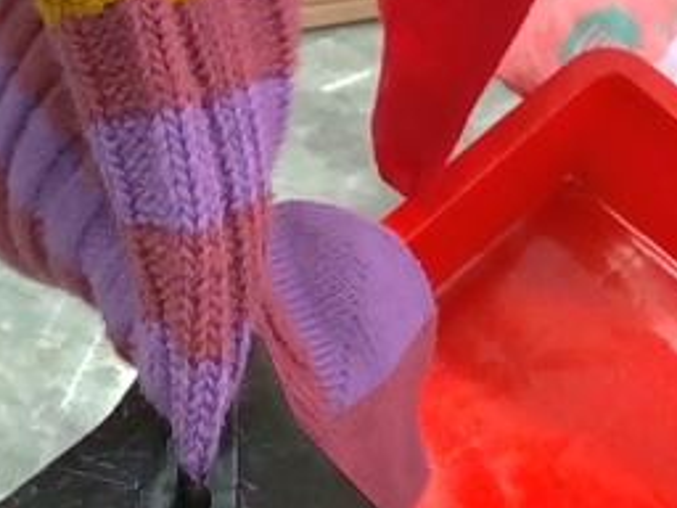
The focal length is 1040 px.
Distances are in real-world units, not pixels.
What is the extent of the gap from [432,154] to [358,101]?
0.490ft

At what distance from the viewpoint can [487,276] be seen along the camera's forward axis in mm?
468

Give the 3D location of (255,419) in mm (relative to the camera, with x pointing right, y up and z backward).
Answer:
(-9, -17, -107)

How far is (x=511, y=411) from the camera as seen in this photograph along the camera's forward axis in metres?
0.445

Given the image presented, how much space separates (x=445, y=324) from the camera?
460 mm

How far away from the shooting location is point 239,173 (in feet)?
0.349

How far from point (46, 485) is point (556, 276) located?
0.399 m

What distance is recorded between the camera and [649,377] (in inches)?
17.76

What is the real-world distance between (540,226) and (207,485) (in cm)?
40.0

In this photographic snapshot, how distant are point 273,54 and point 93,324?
37.1 centimetres

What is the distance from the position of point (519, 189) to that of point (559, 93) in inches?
1.77

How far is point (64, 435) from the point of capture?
44.0 cm

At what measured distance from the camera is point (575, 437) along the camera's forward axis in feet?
1.445

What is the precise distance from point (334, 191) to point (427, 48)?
0.568ft

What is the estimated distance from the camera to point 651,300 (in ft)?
1.526

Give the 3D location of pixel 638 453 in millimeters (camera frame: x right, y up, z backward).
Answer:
(122, -81, -438)

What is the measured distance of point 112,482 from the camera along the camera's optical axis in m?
0.089

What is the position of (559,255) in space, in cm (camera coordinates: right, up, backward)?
(9.7, 0.0, -47.3)
